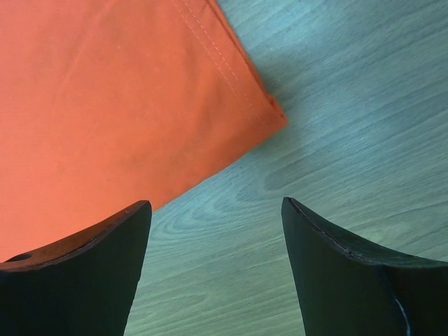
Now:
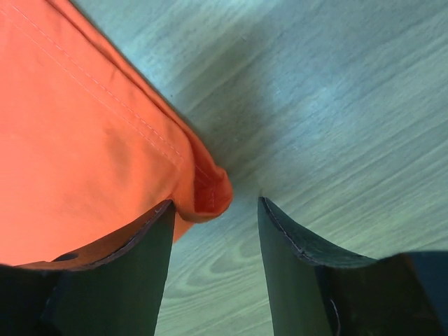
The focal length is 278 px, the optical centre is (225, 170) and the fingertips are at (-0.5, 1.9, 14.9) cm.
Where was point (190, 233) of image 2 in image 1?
[225, 168]
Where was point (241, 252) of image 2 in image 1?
[265, 184]
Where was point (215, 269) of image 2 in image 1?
[241, 197]
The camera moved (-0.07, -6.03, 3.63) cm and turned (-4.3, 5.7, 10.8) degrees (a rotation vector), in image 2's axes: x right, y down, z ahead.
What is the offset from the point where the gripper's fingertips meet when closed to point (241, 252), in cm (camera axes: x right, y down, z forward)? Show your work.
Match in image 1: (265, 184)
Lens distortion: small
Corrected for the turn = (265, 184) rotated by (4.3, -5.7, -10.8) degrees = (237, 158)
Shift in y = 158 - 252 = -94 px
Pixels from centre = 158 - 170 = -12 px
Depth = (focal length * move down - pixels from centre * move ahead) / shift = (278 * (-6.03) - (-12) * 3.63) / (-94) = (-1676.34 - (-43.56)) / (-94) = -1632.78 / (-94) = 17.4 cm
Right of the camera = (x - centre x) * depth / focal length = (241 - 225) * 17.4 / 278 = 1.0 cm
Down from the camera = (y - centre y) * depth / focal length = (252 - 170) * 17.4 / 278 = 5.1 cm
Offset = (right, down, depth) - fingertips = (1.0, 5.1, 17.4) - (-0.5, 1.9, 14.9) = (1.5, 3.2, 2.5) cm
If I closed now, would that point be between the fingertips? no
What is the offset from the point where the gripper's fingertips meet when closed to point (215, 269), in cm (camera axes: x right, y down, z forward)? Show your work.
Match in image 1: (241, 197)
Lens distortion: small
Corrected for the turn = (241, 197) rotated by (4.3, -5.7, -10.8) degrees = (216, 175)
Shift in y = 175 - 269 = -94 px
Pixels from centre = 175 - 170 = 5 px
Depth = (focal length * move down - pixels from centre * move ahead) / shift = (278 * (-6.03) - 5 * 3.63) / (-94) = (-1676.34 - 18.15) / (-94) = -1694.49 / (-94) = 18.0 cm
Right of the camera = (x - centre x) * depth / focal length = (215 - 225) * 18.0 / 278 = -0.6 cm
Down from the camera = (y - centre y) * depth / focal length = (269 - 170) * 18.0 / 278 = 6.4 cm
Offset = (right, down, depth) - fingertips = (-0.6, 6.4, 18.0) - (-0.5, 1.9, 14.9) = (-0.1, 4.5, 3.1) cm
If I closed now, would that point be between the fingertips? no
